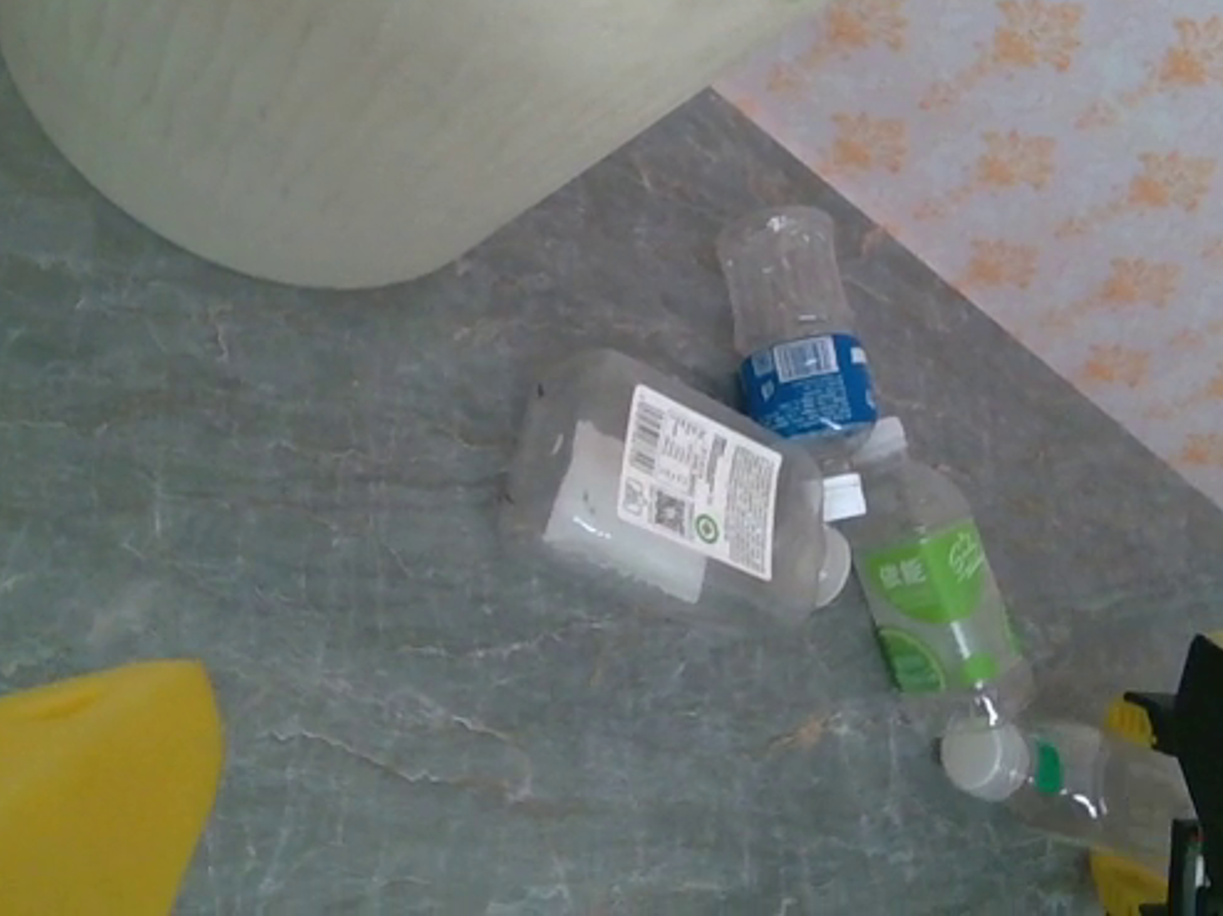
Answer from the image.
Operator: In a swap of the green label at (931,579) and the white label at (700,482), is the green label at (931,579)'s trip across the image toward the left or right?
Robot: left
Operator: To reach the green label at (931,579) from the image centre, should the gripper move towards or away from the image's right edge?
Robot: towards
